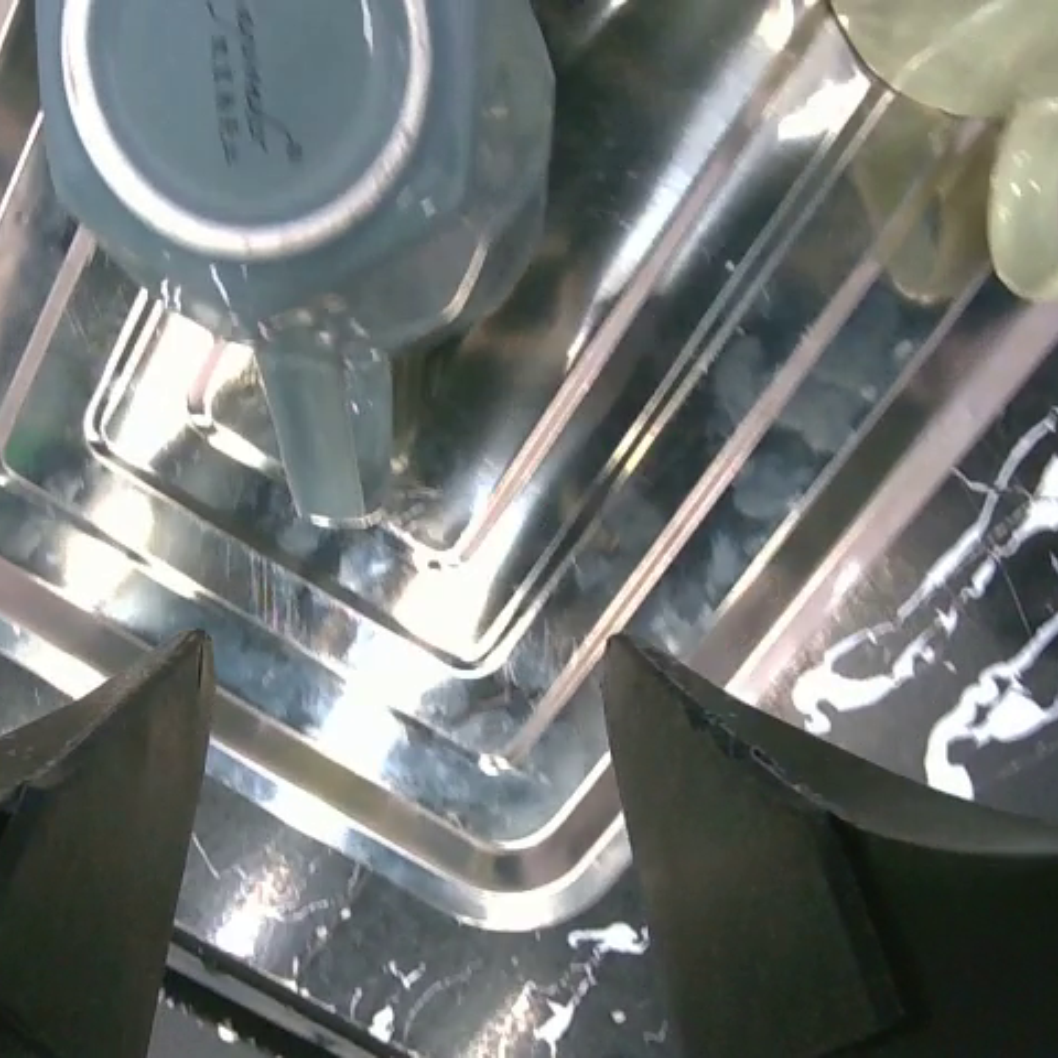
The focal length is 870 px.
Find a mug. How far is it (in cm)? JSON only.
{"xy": [1028, 65], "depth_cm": 19.1}
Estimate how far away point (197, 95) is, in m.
0.107
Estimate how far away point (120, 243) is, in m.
0.115
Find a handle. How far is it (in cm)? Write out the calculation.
Position in the image: (1048, 131)
Opposite edges: (1050, 100), (1050, 298)
Apparent size = 298 − 100 = 198 px
True size ≈ 4.6 cm
Depth = focal length × true size ÷ apparent size = 870 × 4.6 ÷ 198 = 20.2 cm
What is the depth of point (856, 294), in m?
0.208
